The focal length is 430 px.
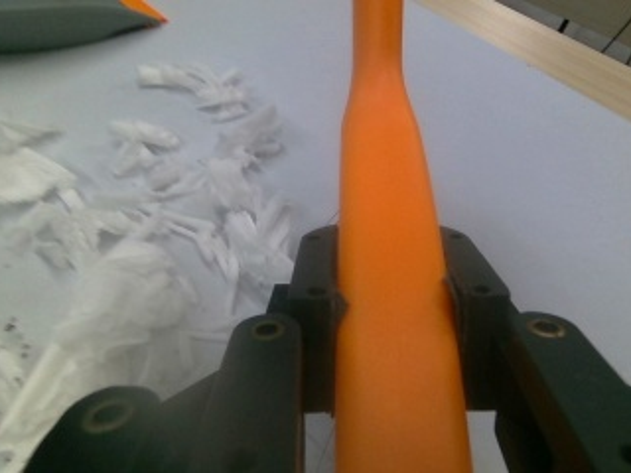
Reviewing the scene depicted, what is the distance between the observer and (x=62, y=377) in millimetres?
141

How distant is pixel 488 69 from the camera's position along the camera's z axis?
0.26 metres

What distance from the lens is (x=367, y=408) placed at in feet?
0.23

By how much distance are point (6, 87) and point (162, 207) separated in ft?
0.41

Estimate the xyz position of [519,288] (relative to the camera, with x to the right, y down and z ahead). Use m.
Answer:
(0.081, 0.021, 0.165)

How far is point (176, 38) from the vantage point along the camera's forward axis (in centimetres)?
26.4

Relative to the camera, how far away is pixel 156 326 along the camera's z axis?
15.1cm

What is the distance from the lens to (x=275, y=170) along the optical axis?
199 millimetres

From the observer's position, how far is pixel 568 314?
0.16m

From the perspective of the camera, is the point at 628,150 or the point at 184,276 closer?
the point at 184,276

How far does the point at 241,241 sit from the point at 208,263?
16 mm

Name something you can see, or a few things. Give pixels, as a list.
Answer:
- handle (385, 148)

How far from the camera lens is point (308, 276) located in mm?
84

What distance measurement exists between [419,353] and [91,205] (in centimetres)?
15.9

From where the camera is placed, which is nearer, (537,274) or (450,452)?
(450,452)

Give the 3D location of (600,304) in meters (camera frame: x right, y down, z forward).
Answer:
(0.112, 0.027, 0.161)

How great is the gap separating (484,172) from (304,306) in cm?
15.7

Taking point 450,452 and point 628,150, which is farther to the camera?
point 628,150
